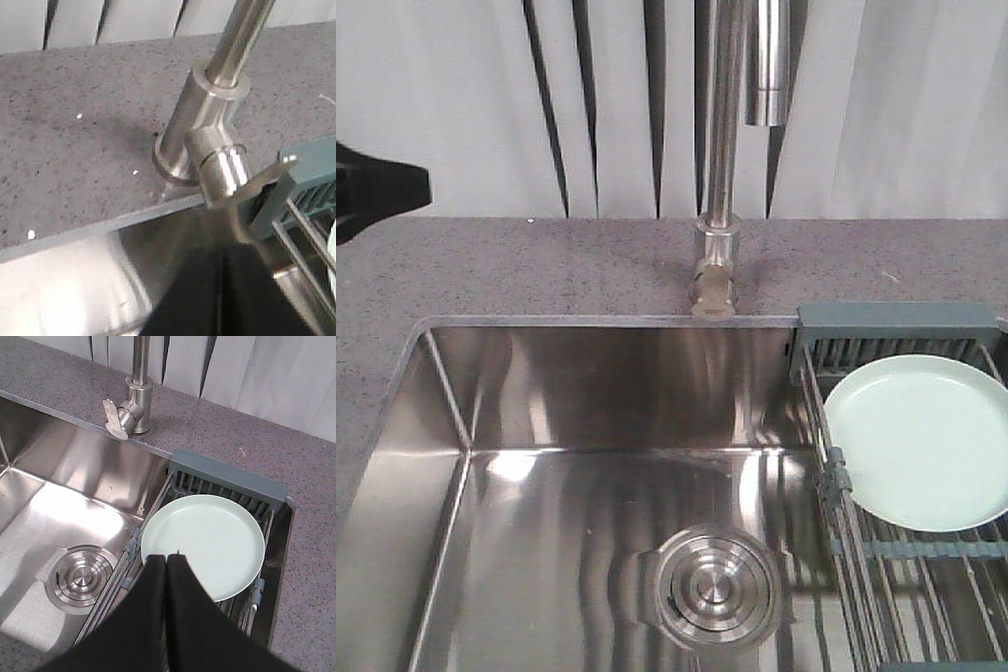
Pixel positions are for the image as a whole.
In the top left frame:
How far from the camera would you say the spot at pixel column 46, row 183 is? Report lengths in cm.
44.6 cm
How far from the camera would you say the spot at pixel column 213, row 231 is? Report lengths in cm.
52.8 cm
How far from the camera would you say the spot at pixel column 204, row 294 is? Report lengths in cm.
9.9 cm
